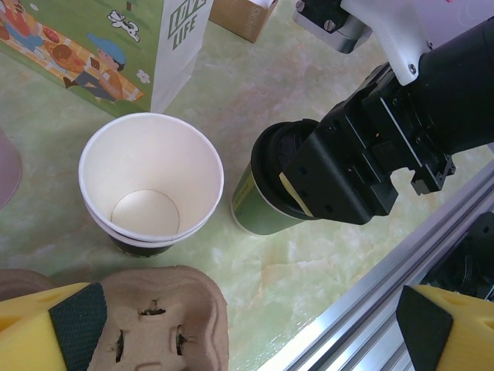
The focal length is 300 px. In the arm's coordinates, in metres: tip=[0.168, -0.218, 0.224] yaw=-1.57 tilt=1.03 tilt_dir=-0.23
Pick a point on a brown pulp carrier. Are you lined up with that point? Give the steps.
Brown pulp carrier: at (147, 316)
Going straight down, the gripper lands at: (171, 318)
Gap right in the picture ≈ -0.020 m
Gap up in the picture ≈ 0.001 m
Picture right, in the arm's axes = (cos(yaw), sin(yaw)) = (cos(-1.57), sin(-1.57)) = (0.001, -1.000)
Picture up, in the arm's axes = (-sin(yaw), cos(yaw)) = (1.000, 0.001)
Move = gap right × picture right + gap up × picture up = -0.020 × (0.001, -1.000) + 0.001 × (1.000, 0.001) = (0.001, 0.020) m
Target = tip + move = (0.168, -0.218) + (0.001, 0.020) = (0.169, -0.198) m
Distance to move = √(0.001² + 0.020²) = 0.02002 m
Lined up (within 0.02 m)? 0.02002 ≥ 0.02, so no
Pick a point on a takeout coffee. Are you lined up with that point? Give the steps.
Takeout coffee: at (258, 212)
Going straight down, the gripper lands at: (171, 318)
Gap right in the picture ≈ 0.061 m
Gap up in the picture ≈ 0.088 m
Picture right, in the arm's axes = (cos(yaw), sin(yaw)) = (cos(-1.57), sin(-1.57)) = (0.001, -1.000)
Picture up, in the arm's axes = (-sin(yaw), cos(yaw)) = (1.000, 0.001)
Move = gap right × picture right + gap up × picture up = 0.061 × (0.001, -1.000) + 0.088 × (1.000, 0.001) = (0.088, -0.061) m
Target = tip + move = (0.168, -0.218) + (0.088, -0.061) = (0.256, -0.279) m
Distance to move = √(0.088² + (-0.061)²) = 0.107 m
Lined up (within 0.02 m)? 0.107 ≥ 0.02, so no
